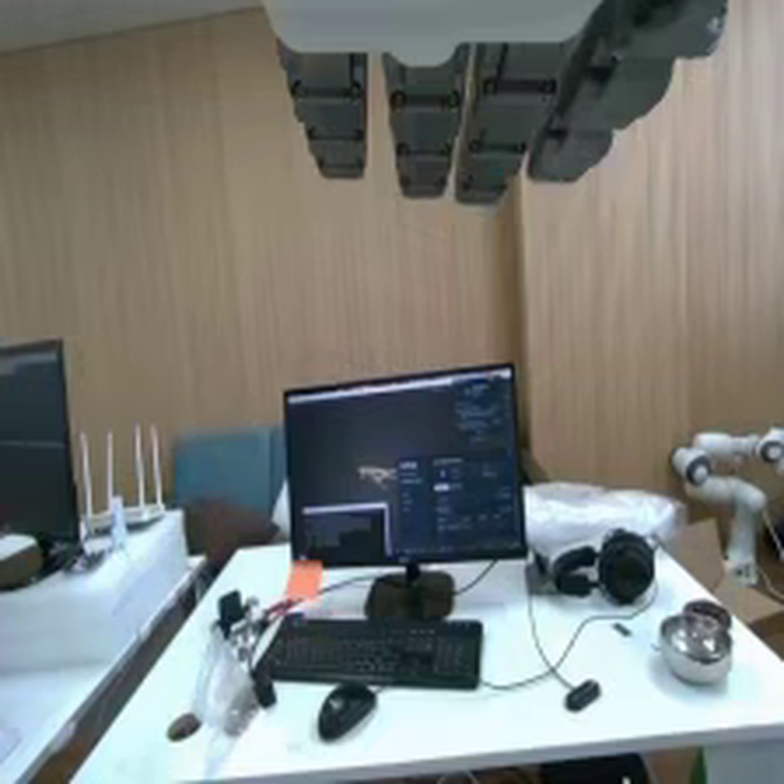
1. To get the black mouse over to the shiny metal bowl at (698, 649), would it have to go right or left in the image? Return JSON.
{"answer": "right"}
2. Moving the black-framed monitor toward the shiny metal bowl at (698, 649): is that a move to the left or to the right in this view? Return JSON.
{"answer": "right"}
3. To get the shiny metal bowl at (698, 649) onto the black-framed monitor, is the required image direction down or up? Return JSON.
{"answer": "up"}
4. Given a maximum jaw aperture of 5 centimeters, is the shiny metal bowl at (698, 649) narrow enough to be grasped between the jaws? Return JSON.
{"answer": false}
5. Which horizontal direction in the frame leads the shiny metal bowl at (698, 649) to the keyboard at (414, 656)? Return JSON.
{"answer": "left"}
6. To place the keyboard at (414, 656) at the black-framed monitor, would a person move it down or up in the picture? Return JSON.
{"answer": "up"}
